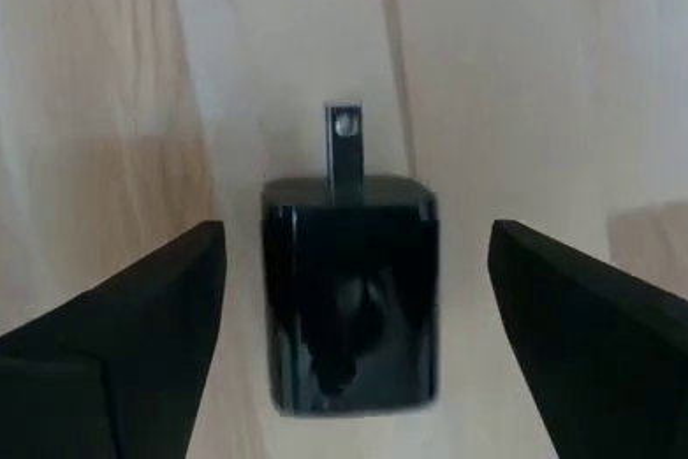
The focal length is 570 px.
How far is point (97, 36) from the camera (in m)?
0.12
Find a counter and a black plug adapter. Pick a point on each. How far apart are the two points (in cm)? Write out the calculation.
Counter: at (11, 37), depth ≈ 12.3 cm
Black plug adapter: at (347, 291), depth ≈ 9.8 cm
Offset across the image ≈ 8.6 cm
Depth offset = 12.3 − 9.8 = 2.5 cm
Distance = √(offset across the image² + depth offset²) = √(8.6² + 2.5²) = 9.0 cm
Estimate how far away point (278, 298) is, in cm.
10.1
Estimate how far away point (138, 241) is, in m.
0.13
